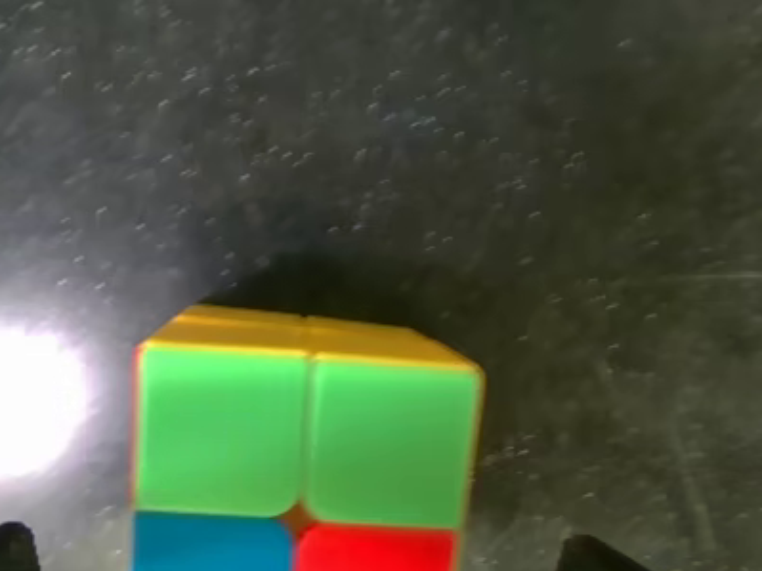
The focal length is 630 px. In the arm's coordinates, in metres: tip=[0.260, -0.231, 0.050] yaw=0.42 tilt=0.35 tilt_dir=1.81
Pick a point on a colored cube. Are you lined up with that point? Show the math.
Colored cube: pixel (304, 486)
Where the gripper would land: (298, 541)
Gap right in the picture ≈ 0.001 m
Gap up in the picture ≈ 0.012 m
Picture right, in the arm's axes = (cos(yaw), sin(yaw)) = (cos(0.42), sin(0.42)) = (0.913, 0.408)
Picture up, in the arm's axes = (-sin(yaw), cos(yaw)) = (-0.408, 0.913)
Move = gap right × picture right + gap up × picture up = 0.001 × (0.913, 0.408) + 0.012 × (-0.408, 0.913) = (-0.004, 0.011) m
New position = tip + move = (0.260, -0.231) + (-0.004, 0.011) = (0.256, -0.220) m
Length of the move = √((-0.004)² + 0.011²) = 0.012 m
Lined up (within 0.02 m)? 0.012 < 0.02, so yes
